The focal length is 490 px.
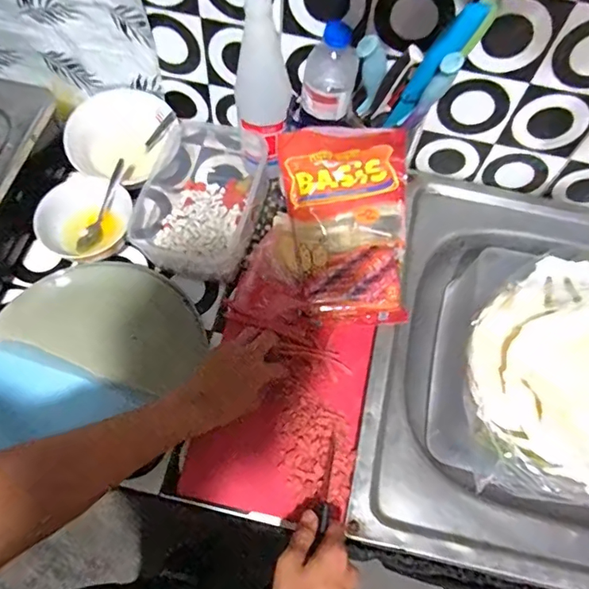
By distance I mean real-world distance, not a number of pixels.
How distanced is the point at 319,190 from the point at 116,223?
0.907ft

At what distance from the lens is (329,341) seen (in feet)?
2.012

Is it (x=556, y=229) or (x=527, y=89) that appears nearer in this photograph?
(x=527, y=89)

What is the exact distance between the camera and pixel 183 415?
1.441ft

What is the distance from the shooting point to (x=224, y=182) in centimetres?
70.3

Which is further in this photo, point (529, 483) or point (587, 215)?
point (587, 215)

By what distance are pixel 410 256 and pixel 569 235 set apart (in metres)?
0.228

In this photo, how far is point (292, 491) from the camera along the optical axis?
54.4 cm

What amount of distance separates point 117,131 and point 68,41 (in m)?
0.125

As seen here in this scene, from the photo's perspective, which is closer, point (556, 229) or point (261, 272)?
point (261, 272)

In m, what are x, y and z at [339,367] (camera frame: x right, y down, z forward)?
(0.055, 0.089, 0.603)

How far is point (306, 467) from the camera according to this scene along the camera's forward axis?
54.8 cm

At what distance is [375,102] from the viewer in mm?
547

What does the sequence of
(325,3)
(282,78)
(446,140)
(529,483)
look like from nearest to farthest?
(529,483), (325,3), (282,78), (446,140)

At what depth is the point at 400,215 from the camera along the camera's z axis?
0.602m

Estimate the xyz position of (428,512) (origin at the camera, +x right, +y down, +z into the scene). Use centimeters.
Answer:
(14.8, 24.1, 54.4)

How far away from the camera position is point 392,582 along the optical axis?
1228 mm

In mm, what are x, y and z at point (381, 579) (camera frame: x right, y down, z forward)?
(217, 711, 1232)

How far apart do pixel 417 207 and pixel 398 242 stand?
124 millimetres

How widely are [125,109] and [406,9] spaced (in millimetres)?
403

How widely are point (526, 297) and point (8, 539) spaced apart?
0.551m

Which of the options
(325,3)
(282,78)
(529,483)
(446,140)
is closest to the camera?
(529,483)

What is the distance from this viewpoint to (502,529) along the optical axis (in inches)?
21.22
